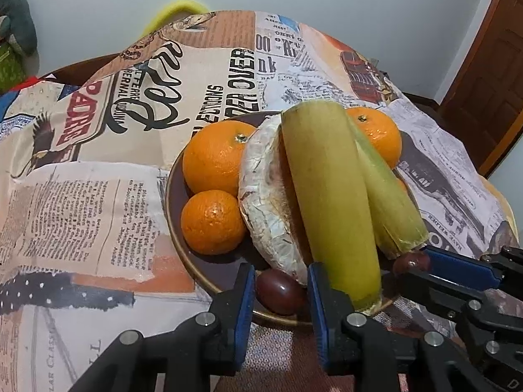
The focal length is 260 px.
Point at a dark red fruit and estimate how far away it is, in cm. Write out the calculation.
Position in the image: (280, 292)
Edges: (269, 309), (289, 275)
Span in the image = sqrt((289 - 269)**2 + (309 - 275)**2) = 39 px
Actual span ~ 2.0 cm
Distance from the camera = focal length * actual span / span in the image = 260 * 2.0 / 39 = 13.3 cm
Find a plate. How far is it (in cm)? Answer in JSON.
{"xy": [177, 229], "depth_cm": 14.2}
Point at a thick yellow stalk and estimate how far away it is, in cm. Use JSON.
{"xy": [332, 204], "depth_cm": 11.5}
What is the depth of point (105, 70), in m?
0.376
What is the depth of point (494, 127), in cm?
140.1
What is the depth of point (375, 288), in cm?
12.3
